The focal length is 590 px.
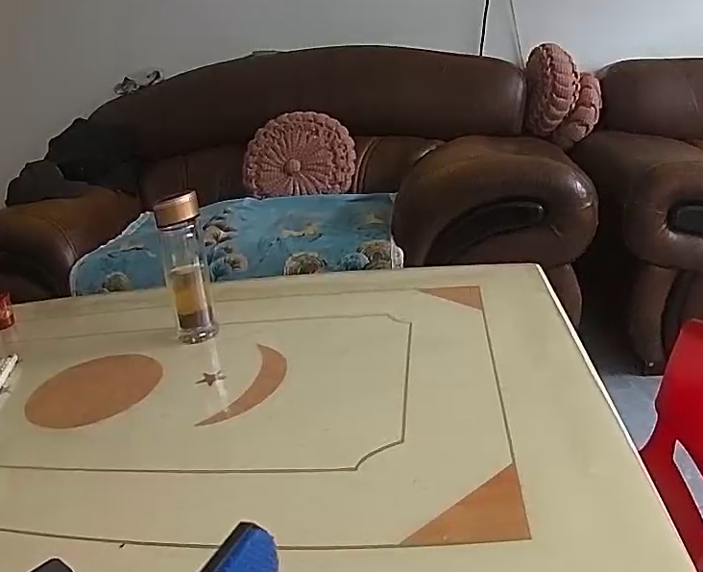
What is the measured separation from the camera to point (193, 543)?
0.44m

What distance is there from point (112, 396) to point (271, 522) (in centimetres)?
35.3

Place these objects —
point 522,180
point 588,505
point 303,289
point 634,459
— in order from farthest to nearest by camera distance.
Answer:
point 522,180, point 303,289, point 634,459, point 588,505

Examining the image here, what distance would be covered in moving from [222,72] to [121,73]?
0.58 meters

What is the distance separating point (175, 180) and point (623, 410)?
1638 millimetres

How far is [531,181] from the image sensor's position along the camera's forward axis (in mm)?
1322

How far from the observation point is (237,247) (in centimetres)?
152.5

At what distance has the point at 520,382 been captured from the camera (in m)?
0.62

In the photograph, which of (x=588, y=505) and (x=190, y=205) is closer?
(x=588, y=505)

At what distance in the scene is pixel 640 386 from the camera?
1.40m

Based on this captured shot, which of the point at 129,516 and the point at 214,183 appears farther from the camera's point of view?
the point at 214,183

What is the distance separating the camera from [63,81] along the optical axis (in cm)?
234.3

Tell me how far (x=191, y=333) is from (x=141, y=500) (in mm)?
360

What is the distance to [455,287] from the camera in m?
0.93

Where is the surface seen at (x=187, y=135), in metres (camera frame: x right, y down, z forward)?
(-0.613, -0.545, 2.050)

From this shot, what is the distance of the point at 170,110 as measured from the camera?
205.5 cm

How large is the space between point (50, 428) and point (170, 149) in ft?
5.25

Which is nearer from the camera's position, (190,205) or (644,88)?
(190,205)

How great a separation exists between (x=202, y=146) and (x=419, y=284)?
138.2cm

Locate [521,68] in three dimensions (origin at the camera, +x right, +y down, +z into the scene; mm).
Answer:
(550, -774, 1916)

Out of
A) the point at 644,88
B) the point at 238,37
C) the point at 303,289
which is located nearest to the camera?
the point at 303,289

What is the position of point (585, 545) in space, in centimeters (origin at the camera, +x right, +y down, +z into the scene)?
(16.7, 19.2, 38.0)

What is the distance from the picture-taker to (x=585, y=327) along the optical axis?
5.435 ft
